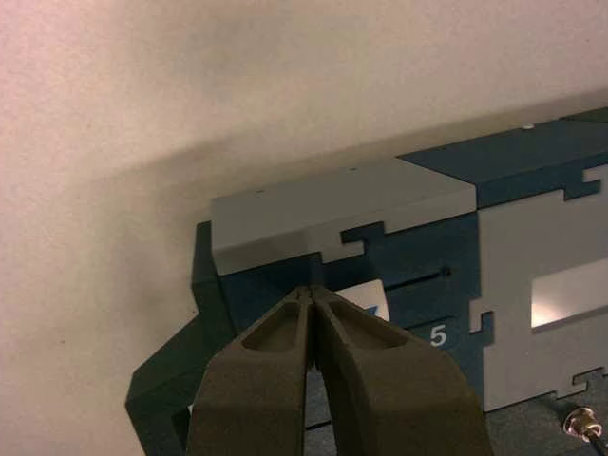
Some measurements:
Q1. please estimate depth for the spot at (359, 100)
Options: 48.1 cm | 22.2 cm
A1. 22.2 cm

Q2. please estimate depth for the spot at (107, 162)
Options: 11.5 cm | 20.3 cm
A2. 20.3 cm

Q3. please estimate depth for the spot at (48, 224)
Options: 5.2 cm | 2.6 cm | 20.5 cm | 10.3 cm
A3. 20.5 cm

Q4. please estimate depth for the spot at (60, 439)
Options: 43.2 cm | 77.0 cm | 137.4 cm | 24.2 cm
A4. 24.2 cm

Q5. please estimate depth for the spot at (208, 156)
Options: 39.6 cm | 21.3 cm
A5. 21.3 cm

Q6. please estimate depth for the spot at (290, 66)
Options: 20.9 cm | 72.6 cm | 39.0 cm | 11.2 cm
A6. 20.9 cm

